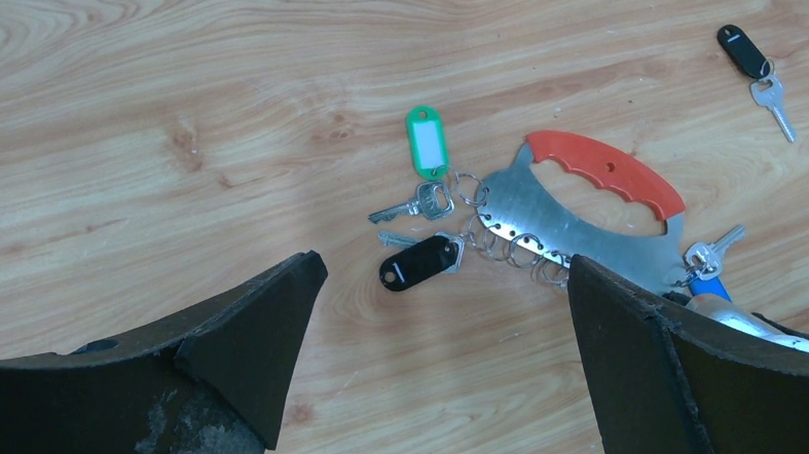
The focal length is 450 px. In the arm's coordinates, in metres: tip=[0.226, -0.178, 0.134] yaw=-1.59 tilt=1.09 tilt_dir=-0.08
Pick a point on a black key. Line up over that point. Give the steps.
Black key: at (428, 258)
Spot straight below the gripper: (414, 279)
Error right in the image ≈ 0.008 m
Error up in the image ≈ 0.013 m
Image right, in the arm's axes = (cos(yaw), sin(yaw)) = (cos(-1.59), sin(-1.59)) = (-0.019, -1.000)
Image up, in the arm's axes = (-sin(yaw), cos(yaw)) = (1.000, -0.019)
Move = error right × image right + error up × image up = 0.008 × (-0.019, -1.000) + 0.013 × (1.000, -0.019) = (0.013, -0.008) m
Goal = tip + move = (0.226, -0.178) + (0.013, -0.008) = (0.239, -0.186) m
Length of the move = √(0.013² + (-0.008)²) = 0.015 m
Lined up before moving (within 0.02 m)? 0.015 < 0.02, so yes
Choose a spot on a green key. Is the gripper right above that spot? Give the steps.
Green key: at (421, 120)
Spot straight below the gripper: (414, 279)
Error right in the image ≈ 0.002 m
Error up in the image ≈ 0.100 m
Image right, in the arm's axes = (cos(yaw), sin(yaw)) = (cos(-1.59), sin(-1.59)) = (-0.019, -1.000)
Image up, in the arm's axes = (-sin(yaw), cos(yaw)) = (1.000, -0.019)
Move = error right × image right + error up × image up = 0.002 × (-0.019, -1.000) + 0.100 × (1.000, -0.019) = (0.100, -0.004) m
Goal = tip + move = (0.226, -0.178) + (0.100, -0.004) = (0.326, -0.182) m
Length of the move = √(0.100² + (-0.004)²) = 0.100 m
Lined up (within 0.02 m)? 0.100 ≥ 0.02, so no
